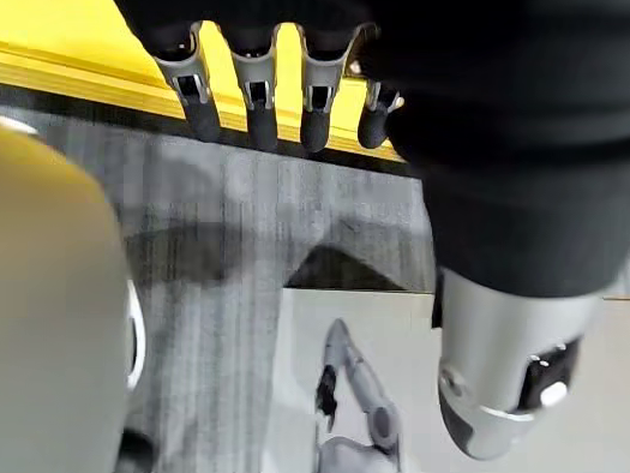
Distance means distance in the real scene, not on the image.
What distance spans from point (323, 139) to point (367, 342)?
0.306 m

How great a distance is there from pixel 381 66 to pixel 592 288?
52mm

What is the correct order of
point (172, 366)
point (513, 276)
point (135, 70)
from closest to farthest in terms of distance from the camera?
point (513, 276), point (135, 70), point (172, 366)

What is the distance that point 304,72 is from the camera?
13.0cm

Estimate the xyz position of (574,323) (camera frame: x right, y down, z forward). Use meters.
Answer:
(0.047, 0.016, 0.067)

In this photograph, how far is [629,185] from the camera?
51 mm

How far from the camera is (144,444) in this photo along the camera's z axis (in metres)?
0.511

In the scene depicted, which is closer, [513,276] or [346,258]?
[513,276]

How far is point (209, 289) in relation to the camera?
57.4 centimetres

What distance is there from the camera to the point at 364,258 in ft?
2.294

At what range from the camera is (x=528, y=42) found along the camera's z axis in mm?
44

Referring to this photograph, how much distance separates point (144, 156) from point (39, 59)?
21.1 centimetres

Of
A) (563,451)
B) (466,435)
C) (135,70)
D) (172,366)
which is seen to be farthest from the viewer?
(172,366)

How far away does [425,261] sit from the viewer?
76.3 cm

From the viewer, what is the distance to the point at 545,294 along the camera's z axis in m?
0.065

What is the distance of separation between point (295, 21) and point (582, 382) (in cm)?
27.2

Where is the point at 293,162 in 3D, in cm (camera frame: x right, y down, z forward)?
(-4.0, -13.7, 66.0)

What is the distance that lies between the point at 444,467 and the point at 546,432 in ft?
0.317

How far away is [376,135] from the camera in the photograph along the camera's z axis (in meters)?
0.153

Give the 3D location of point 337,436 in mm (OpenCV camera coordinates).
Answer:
(26, 234, 428)

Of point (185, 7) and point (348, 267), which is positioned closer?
point (185, 7)

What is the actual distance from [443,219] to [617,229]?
0.025m
